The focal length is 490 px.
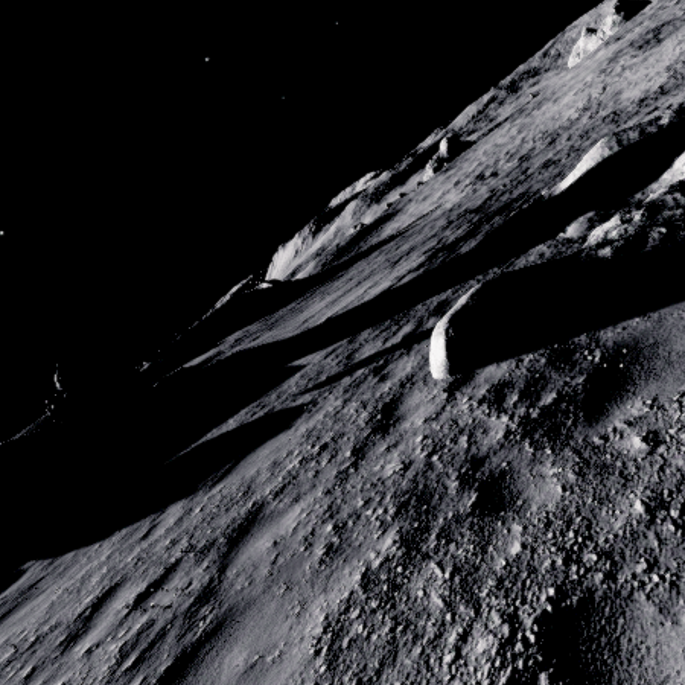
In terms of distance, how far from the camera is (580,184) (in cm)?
1027

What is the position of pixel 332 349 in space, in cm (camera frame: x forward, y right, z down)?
(1205, -19, 15)

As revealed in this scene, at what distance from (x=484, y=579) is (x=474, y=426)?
5.96ft

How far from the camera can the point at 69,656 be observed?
5315 millimetres

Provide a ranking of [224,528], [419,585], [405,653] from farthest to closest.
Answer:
1. [224,528]
2. [419,585]
3. [405,653]

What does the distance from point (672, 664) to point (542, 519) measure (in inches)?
43.5

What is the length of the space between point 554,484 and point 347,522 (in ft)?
6.17

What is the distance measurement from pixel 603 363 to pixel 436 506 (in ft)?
6.39

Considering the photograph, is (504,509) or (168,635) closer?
(504,509)

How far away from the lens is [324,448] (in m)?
6.25

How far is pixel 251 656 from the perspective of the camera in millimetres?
3489

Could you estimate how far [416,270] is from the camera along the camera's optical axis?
16742 millimetres

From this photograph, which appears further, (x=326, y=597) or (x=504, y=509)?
(x=326, y=597)

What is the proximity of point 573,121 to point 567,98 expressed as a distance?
22.1m

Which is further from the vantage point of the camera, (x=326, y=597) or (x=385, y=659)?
(x=326, y=597)

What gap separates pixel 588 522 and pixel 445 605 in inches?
37.6

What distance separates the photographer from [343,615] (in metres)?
3.27

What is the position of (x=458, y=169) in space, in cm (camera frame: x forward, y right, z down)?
(7318, 1812, -2661)

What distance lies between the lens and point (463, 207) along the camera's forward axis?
101 ft

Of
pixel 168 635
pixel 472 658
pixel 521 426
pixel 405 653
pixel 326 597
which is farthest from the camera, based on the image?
pixel 168 635

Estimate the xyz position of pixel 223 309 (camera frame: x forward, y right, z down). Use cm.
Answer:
(5533, -1303, -371)

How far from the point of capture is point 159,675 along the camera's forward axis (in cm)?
401

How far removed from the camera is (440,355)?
230 inches
